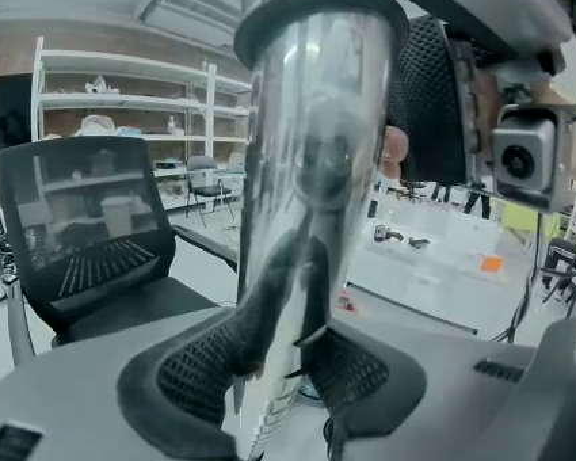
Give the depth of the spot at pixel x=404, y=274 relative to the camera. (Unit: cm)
139.6 cm.

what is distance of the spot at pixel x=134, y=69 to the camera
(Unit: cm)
165.6 cm.

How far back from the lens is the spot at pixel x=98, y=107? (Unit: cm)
168.1 cm.

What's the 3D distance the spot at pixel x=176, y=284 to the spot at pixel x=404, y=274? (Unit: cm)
143.3 cm.

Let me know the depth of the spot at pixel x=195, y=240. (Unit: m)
0.648 m.

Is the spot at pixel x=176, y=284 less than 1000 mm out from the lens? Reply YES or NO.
YES.

